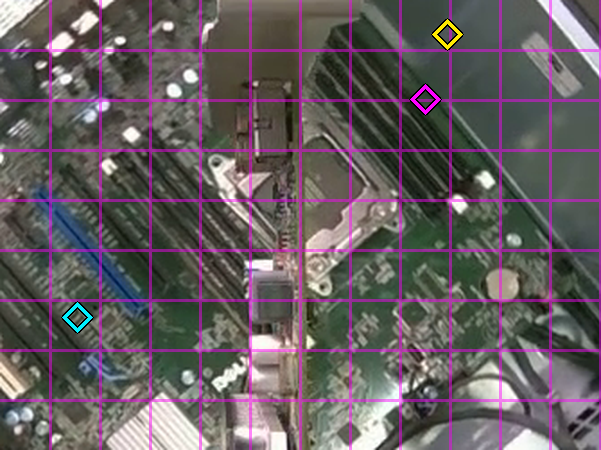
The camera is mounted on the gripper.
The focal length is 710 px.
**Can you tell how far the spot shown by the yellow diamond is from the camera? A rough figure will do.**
37 cm

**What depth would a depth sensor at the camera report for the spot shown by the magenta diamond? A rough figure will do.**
43 cm

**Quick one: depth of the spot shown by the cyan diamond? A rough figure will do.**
39 cm

